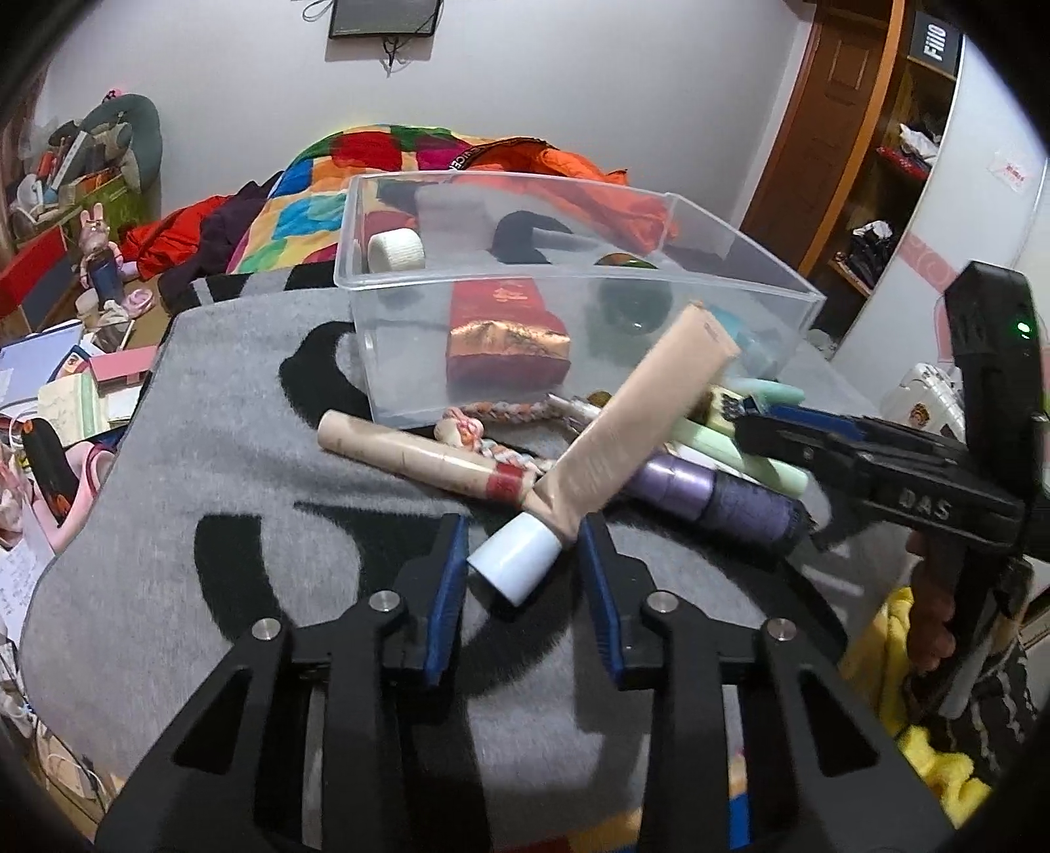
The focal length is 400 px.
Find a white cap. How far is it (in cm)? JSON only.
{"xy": [519, 566], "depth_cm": 11.0}
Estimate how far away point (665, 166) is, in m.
1.719
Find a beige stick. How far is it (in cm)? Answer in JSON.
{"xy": [420, 455], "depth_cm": 14.0}
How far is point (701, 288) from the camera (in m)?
0.156
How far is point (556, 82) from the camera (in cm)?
126.7
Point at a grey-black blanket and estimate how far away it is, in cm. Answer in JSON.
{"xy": [217, 499], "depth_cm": 12.2}
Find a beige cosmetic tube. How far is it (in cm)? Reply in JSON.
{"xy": [630, 434], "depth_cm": 13.3}
